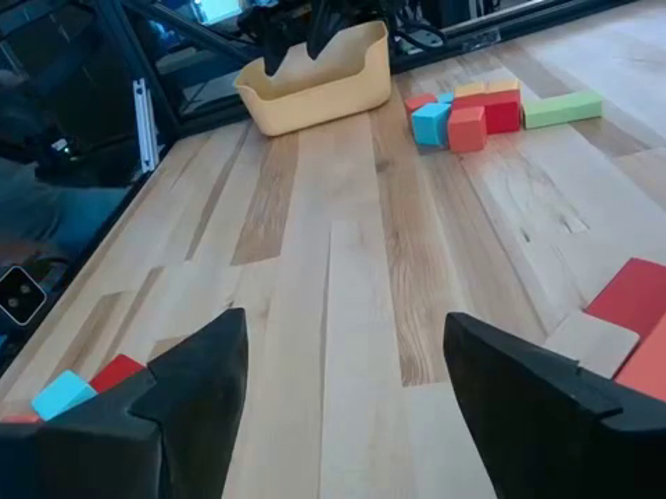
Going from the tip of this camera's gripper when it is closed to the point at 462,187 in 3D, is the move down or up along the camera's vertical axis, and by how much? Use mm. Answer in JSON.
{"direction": "up", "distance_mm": 71}

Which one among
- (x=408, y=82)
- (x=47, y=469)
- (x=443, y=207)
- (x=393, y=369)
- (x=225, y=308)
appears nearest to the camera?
(x=47, y=469)

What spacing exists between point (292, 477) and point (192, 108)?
0.755 meters

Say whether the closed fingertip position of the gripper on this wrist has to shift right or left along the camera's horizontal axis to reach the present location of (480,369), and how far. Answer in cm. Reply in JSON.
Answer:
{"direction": "right", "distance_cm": 2.4}

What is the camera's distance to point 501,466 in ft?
0.268

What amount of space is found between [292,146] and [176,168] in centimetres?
18.2

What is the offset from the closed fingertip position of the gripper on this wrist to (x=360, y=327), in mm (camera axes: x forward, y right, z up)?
(175, 13, -30)

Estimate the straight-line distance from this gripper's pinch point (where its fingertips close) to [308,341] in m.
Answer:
0.182

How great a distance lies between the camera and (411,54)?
2.256ft

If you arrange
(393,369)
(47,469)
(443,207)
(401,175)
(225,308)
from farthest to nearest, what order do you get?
(401,175)
(443,207)
(225,308)
(393,369)
(47,469)

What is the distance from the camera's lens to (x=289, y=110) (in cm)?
58.9

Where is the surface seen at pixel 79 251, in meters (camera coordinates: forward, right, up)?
(0.499, -0.292, -0.002)

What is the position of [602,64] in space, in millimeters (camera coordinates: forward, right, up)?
(503, 293, 202)

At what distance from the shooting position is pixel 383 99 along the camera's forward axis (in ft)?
1.938

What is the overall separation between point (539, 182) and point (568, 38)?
36.3 cm

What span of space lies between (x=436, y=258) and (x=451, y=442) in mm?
138

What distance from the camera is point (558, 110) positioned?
416 millimetres

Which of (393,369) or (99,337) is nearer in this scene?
(393,369)

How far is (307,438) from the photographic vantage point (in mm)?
230

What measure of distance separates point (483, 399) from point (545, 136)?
0.385m

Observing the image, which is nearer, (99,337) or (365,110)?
(99,337)

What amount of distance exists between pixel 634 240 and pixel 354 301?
0.176 metres

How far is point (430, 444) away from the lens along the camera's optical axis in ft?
0.696

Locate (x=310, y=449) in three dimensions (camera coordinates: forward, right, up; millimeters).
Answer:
(225, -12, -101)

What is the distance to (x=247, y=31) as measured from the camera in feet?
1.899

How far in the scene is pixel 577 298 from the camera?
25.8 cm

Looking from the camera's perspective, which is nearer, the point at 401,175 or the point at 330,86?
the point at 401,175
